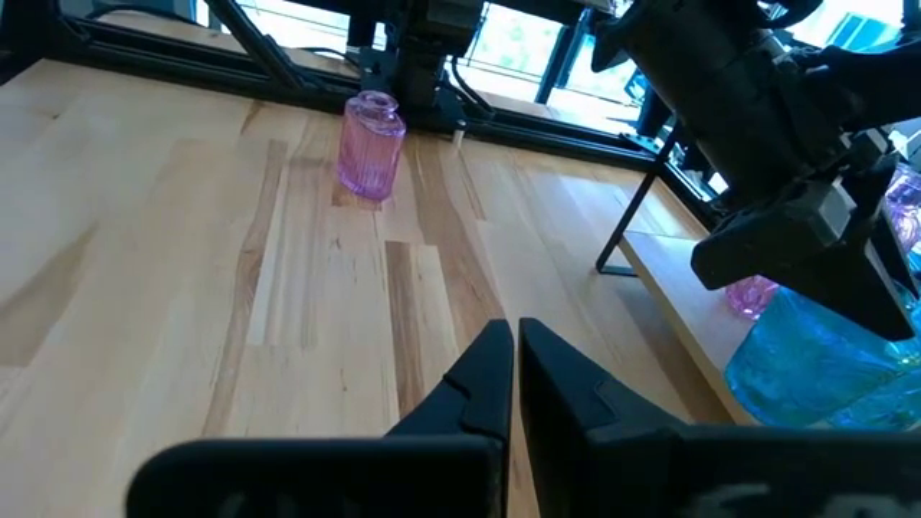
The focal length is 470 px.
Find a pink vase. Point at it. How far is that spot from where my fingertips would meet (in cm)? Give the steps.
Where the fingertips would meet: pixel (514, 340), depth ≈ 10.9 cm
Pink vase: pixel (371, 127), depth ≈ 39.3 cm
Ahead = object depth − fingertip depth = 39.3 − 10.9 = 28.4 cm
Right of the fingertips ≈ -9.2 cm
Down from the fingertips ≈ -13.1 cm
Distance = √(ahead² + right² + down²) = √(28.4² + (-9.2)² + (-13.1)²) = 32.6 cm
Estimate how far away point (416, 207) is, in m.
0.435
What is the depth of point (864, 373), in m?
0.242
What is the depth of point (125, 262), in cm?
29.2
